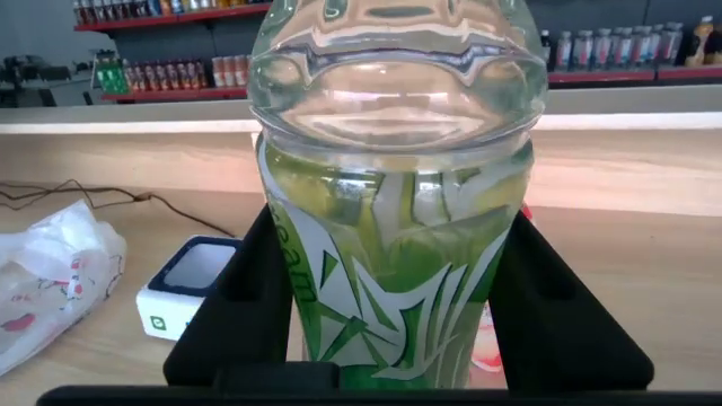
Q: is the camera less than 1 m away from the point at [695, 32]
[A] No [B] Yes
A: A
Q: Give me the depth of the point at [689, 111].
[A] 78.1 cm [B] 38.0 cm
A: B
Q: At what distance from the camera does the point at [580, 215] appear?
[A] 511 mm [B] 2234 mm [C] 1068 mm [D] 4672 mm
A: A
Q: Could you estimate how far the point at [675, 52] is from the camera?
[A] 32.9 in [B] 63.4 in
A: B
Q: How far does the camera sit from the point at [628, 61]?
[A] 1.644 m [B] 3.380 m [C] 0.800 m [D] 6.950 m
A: A
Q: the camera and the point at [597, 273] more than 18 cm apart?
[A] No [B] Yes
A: B
